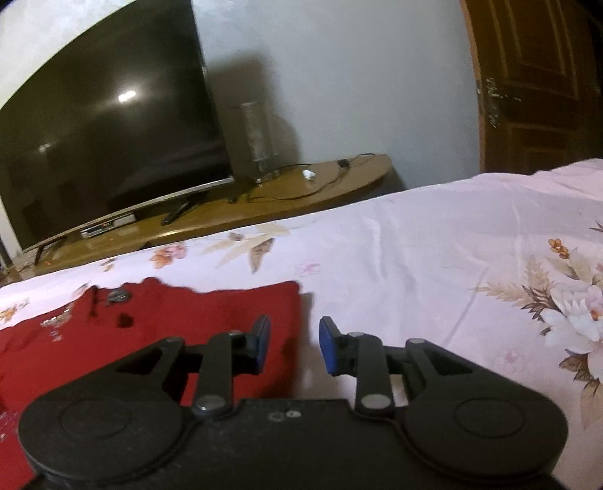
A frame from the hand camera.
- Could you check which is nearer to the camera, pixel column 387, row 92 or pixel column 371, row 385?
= pixel column 371, row 385
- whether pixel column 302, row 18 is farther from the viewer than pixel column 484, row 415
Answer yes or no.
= Yes
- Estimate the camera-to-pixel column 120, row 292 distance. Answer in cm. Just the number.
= 29.6
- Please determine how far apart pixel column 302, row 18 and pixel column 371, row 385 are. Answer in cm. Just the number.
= 110.9
